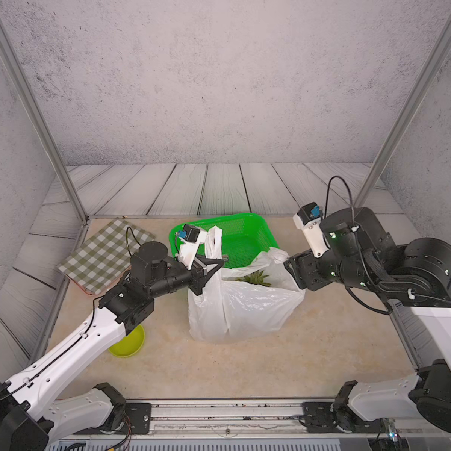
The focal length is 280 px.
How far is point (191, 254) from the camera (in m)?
0.61
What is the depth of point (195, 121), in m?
0.96
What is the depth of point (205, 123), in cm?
95.9
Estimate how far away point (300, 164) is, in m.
1.09
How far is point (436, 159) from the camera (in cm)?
82.2
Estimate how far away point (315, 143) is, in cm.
101.5
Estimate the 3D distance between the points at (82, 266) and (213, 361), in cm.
59.2
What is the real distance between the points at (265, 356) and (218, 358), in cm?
14.0
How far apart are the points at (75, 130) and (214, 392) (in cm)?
94.5
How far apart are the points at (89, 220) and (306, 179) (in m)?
0.94
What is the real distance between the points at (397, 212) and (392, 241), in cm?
80.4
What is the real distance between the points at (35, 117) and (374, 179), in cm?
121.9
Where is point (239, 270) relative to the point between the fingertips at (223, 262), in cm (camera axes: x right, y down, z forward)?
4.4, 2.4, 4.8
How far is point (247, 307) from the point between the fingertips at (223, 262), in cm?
12.6
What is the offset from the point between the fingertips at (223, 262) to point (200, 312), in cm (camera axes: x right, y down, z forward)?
-5.4, 12.5, 2.1
